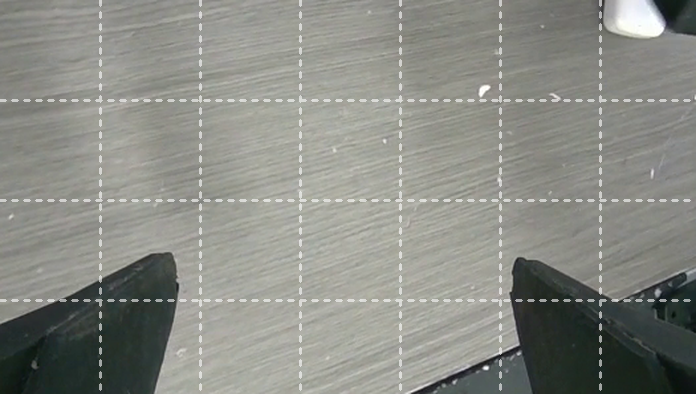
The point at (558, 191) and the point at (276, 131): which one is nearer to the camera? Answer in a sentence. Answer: I'd say the point at (276, 131).
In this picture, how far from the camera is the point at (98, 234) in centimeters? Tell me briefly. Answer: Around 29.9 centimeters.
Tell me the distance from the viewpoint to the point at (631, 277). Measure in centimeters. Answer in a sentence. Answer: It's about 47.2 centimeters away.
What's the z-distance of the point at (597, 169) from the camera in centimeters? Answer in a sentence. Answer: That's 44.2 centimeters.
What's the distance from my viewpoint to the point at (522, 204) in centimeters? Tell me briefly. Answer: 41.5 centimeters, roughly.
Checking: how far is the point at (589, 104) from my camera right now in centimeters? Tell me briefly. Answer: About 43.2 centimeters.
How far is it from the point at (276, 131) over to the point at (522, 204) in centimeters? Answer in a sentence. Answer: I get 19.3 centimeters.
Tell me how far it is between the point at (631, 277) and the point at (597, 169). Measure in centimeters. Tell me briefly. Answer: Close to 10.3 centimeters.
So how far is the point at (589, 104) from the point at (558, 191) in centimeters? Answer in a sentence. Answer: The distance is about 7.1 centimeters.
